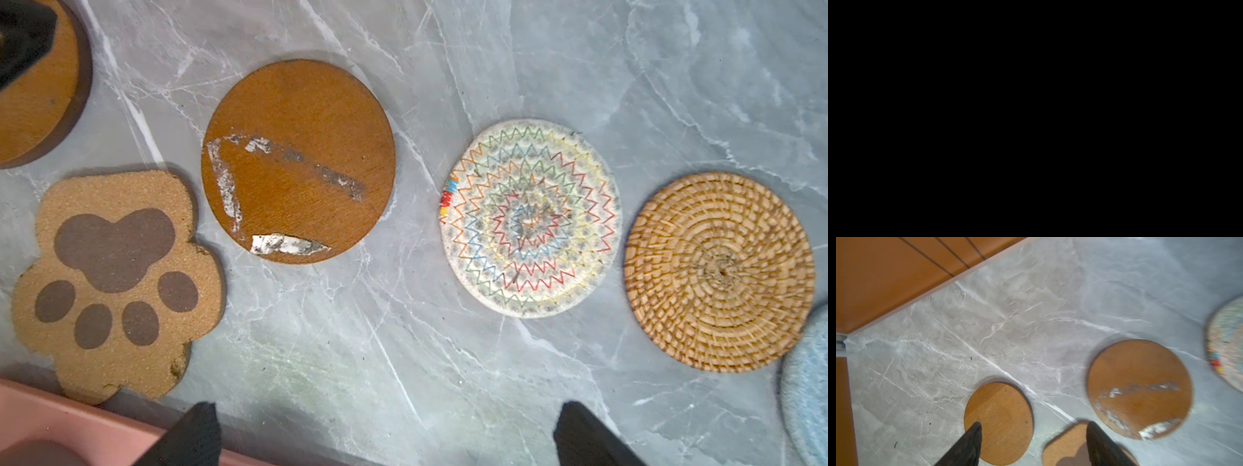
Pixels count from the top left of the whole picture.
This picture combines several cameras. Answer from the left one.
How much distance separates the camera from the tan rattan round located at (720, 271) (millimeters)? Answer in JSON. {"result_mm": 218}
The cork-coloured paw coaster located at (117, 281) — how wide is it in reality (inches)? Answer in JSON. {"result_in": 4.7}
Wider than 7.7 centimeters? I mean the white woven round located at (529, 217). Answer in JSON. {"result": true}
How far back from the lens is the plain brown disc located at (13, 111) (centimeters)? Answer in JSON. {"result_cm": 21.5}
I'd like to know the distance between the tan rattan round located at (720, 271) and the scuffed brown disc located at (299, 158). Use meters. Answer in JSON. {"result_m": 0.248}
